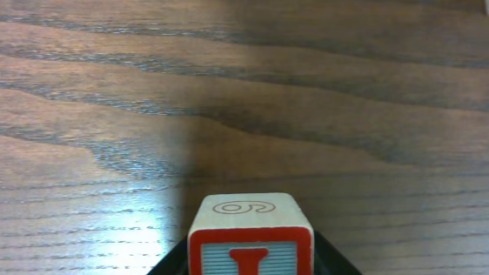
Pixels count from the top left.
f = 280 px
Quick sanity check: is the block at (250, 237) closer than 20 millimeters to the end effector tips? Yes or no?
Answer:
no
